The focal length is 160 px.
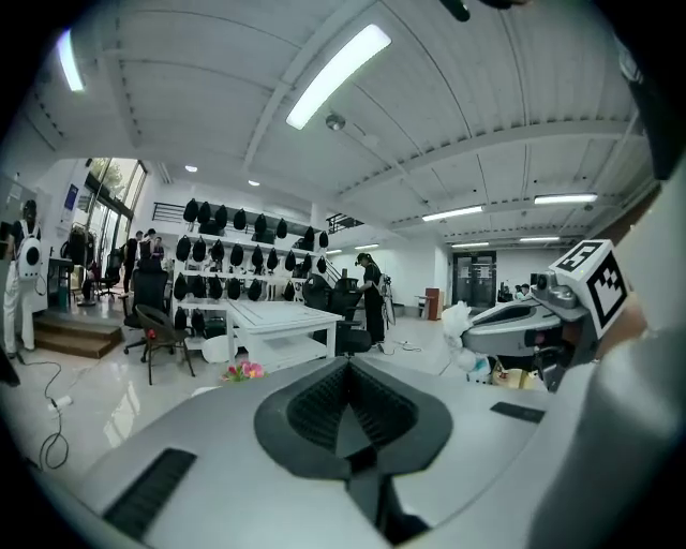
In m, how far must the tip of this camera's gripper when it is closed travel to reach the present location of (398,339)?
3.12

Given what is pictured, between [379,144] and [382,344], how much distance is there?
301.4cm

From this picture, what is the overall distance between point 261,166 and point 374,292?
9.371ft

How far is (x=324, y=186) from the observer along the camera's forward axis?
115.34 inches

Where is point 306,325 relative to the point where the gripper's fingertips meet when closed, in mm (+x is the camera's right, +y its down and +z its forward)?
(-227, 212, 737)

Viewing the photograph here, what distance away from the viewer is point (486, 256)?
461.8 cm

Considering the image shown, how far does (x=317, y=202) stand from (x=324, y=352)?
2.81m

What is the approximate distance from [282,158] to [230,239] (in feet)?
5.11

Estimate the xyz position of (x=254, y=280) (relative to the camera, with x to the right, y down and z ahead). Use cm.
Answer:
(-110.1, 4.4, 179.7)

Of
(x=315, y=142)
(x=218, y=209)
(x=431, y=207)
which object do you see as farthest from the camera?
(x=431, y=207)

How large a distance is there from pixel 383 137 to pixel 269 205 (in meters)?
5.89

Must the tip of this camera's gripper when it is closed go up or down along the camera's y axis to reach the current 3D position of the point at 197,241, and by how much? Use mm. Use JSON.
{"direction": "up", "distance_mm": 429}

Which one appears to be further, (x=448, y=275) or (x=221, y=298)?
(x=448, y=275)

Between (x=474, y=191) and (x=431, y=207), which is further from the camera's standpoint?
(x=431, y=207)

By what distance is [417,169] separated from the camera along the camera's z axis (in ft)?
6.51

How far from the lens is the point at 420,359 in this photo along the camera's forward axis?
2.01 m

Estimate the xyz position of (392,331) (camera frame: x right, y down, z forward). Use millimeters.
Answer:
(988, 1176, 3289)

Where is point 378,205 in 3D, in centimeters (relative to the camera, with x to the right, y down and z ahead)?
(75.0, -165.1, 353.0)

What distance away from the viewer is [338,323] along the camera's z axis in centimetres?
130.6

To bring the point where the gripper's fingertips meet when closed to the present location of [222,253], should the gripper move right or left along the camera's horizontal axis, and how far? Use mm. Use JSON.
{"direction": "left", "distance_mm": 1394}

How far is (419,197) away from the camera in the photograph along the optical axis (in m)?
2.97

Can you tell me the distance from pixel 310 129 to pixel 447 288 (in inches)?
227.29

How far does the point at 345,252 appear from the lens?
589.3 centimetres

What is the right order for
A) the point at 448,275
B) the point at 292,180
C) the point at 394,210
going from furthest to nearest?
the point at 448,275 > the point at 394,210 > the point at 292,180

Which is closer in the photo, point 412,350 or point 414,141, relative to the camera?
point 414,141

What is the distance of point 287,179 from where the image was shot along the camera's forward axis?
2.56 metres

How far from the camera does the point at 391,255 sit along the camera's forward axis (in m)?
5.22
